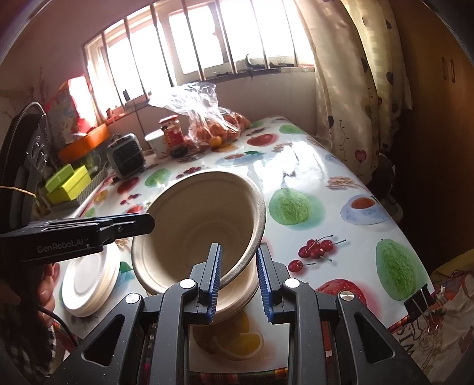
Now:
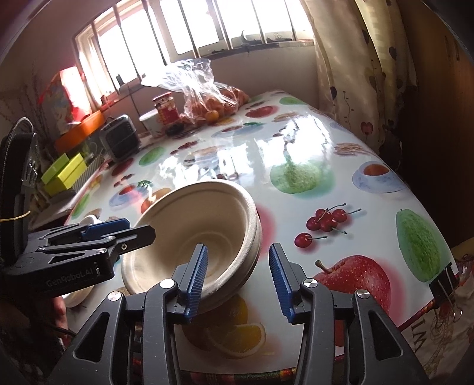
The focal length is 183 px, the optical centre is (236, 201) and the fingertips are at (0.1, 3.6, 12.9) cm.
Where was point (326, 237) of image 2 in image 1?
[314, 263]
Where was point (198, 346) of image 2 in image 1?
[207, 351]
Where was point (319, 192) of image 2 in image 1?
[310, 224]
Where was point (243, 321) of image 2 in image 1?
[245, 330]
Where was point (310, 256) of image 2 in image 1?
[300, 279]
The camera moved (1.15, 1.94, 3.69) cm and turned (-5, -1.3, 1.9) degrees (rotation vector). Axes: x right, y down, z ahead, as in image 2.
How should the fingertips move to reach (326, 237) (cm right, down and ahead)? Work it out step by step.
Same point in image 1: (314, 263)
Lens distortion: too large to triangulate
Estimated depth ≈ 16.8 cm
Right of the camera ≈ 9.2 cm
Down from the camera ≈ 3.7 cm
From the fingertips = (right, down, depth) - fingertips = (9.2, 3.7, 16.8) - (0.1, 3.6, 12.9) = (9.1, 0.1, 3.9) cm
Between the fingers? no
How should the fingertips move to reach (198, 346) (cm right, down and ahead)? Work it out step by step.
Same point in image 1: (207, 351)
Lens distortion: too large to triangulate
Estimated depth ≈ 11.9 cm
Right of the camera ≈ -3.3 cm
Down from the camera ≈ 12.7 cm
From the fingertips = (right, down, depth) - fingertips = (-3.3, 12.7, 11.9) - (0.1, 3.6, 12.9) = (-3.4, 9.1, -1.0) cm
Between the fingers? no
